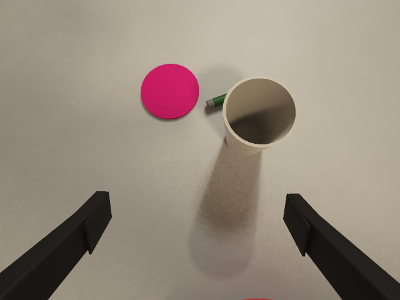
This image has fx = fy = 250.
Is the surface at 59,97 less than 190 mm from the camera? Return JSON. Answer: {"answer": false}
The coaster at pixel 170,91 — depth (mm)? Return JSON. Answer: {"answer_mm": 364}
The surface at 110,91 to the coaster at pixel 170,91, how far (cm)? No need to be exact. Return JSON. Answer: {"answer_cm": 9}
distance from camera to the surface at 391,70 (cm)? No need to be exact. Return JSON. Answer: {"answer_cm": 36}
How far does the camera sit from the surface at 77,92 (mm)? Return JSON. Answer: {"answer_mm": 373}
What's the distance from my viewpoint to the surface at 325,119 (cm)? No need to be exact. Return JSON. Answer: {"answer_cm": 35}
